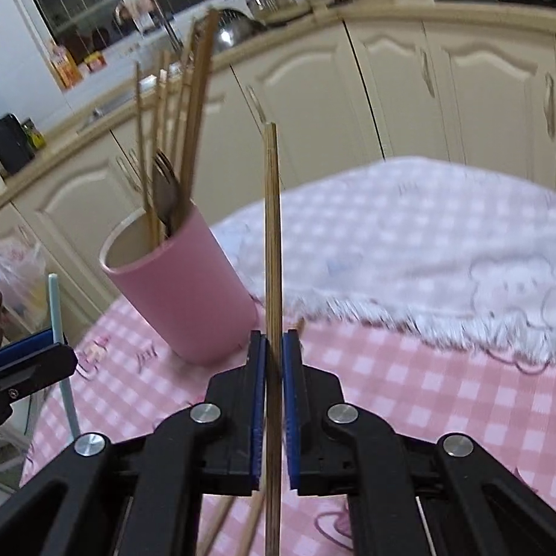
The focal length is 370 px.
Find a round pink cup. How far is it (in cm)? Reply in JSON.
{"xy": [185, 288], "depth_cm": 24.2}
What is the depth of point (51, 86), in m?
1.333
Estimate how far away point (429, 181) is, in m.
0.343
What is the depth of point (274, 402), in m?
0.113
